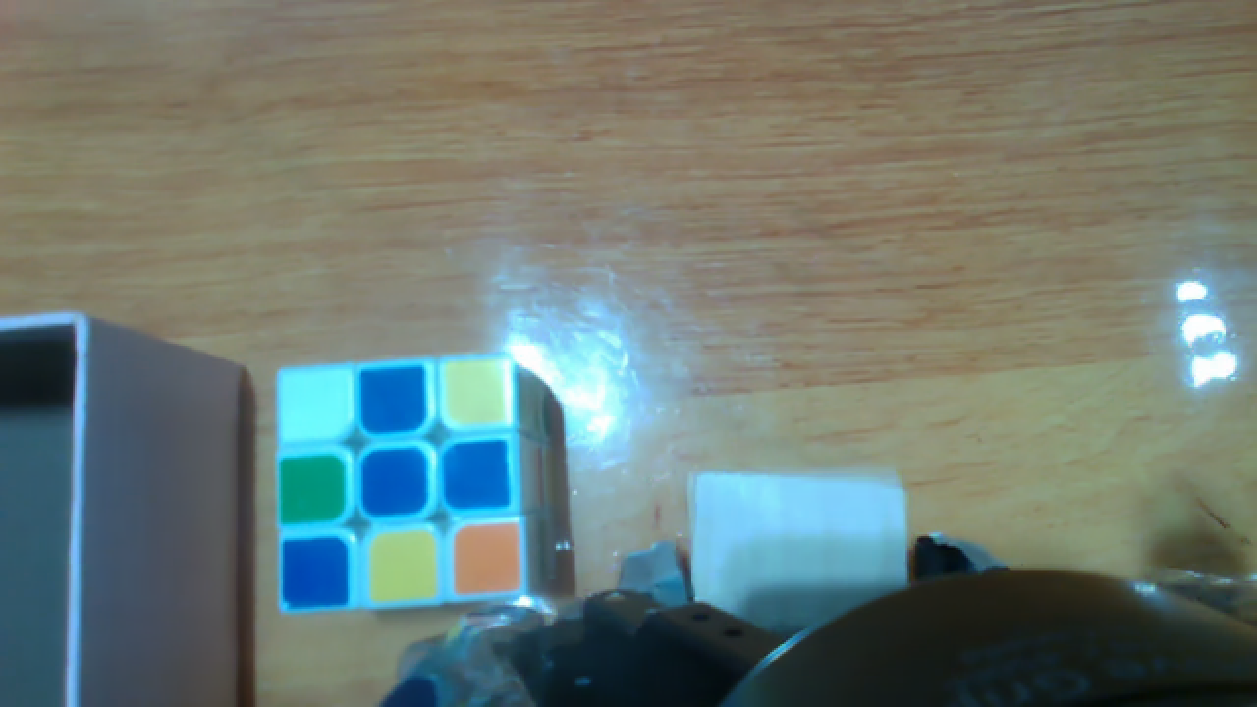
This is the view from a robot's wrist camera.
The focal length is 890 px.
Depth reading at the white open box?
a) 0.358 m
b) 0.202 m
b
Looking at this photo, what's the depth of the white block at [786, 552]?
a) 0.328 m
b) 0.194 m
b
